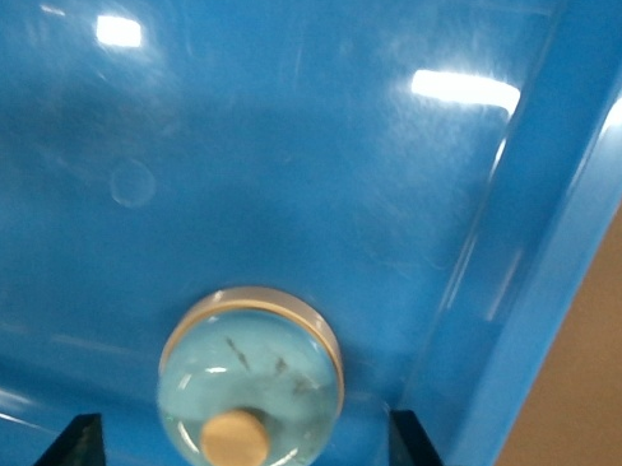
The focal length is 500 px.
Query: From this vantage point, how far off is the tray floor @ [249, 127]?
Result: ~162 mm
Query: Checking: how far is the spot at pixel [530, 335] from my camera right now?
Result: ~144 mm
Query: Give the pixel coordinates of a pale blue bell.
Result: [249, 381]
